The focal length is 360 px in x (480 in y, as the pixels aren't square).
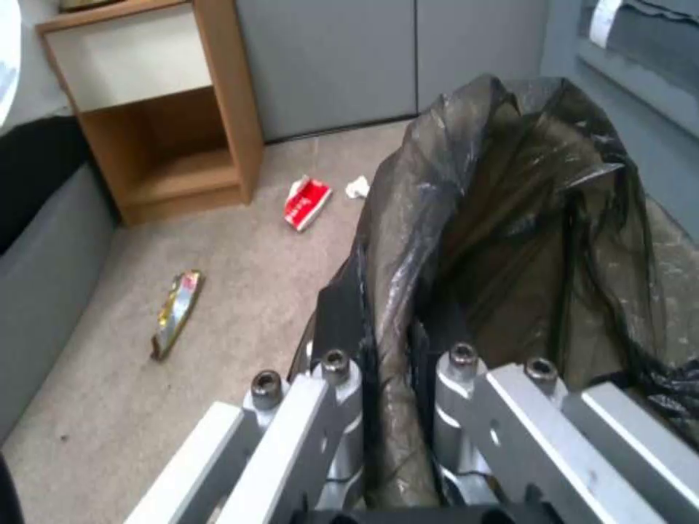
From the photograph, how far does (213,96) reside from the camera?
1238mm

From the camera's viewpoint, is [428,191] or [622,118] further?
[622,118]

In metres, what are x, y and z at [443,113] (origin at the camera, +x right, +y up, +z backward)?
(0.035, 0.042, -0.133)

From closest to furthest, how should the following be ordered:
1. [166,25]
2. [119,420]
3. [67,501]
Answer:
1. [67,501]
2. [119,420]
3. [166,25]

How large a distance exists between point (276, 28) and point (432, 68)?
53.4cm

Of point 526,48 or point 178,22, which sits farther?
point 526,48

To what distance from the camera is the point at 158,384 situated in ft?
2.347

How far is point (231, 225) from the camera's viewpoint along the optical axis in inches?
40.74

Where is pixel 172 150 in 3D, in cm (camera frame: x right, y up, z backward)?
(-62.7, 30.4, -126.3)

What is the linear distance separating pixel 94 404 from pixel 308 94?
37.05 inches

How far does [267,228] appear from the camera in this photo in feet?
3.303

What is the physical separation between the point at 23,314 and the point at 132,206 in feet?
1.337

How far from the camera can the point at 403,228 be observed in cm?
12.1

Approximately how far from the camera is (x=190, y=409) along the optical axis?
2.199 ft

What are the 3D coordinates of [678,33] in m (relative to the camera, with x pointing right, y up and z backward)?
(0.604, 0.318, -0.649)

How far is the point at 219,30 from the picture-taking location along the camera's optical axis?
95.6 cm

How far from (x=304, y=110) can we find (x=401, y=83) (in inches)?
13.89

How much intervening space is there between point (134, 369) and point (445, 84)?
3.722ft

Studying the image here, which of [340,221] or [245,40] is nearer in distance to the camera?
[340,221]

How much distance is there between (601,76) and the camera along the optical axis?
85.6cm

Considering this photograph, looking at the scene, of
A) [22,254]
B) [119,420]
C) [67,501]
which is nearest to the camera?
[67,501]

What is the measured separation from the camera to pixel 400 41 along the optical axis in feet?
3.888

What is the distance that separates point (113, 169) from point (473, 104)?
3.892ft
